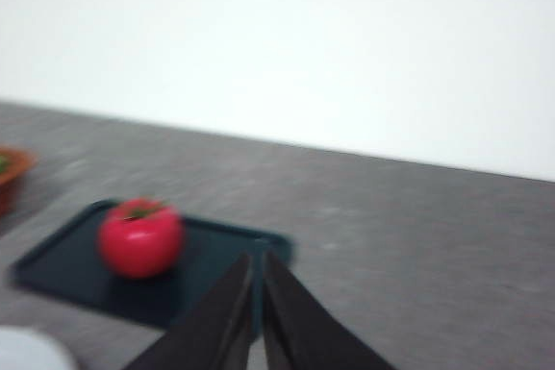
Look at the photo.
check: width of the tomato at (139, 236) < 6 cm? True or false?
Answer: false
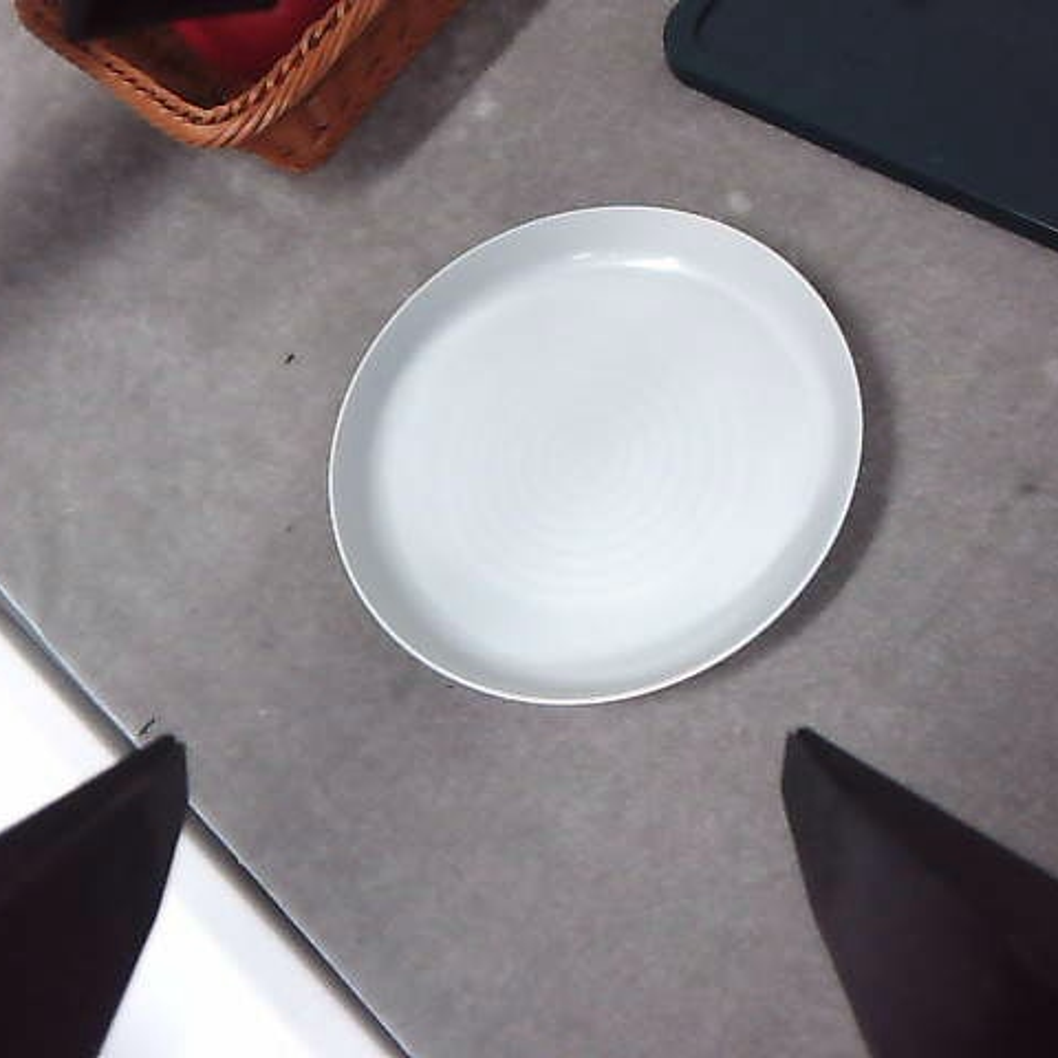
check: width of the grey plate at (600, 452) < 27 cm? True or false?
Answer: true
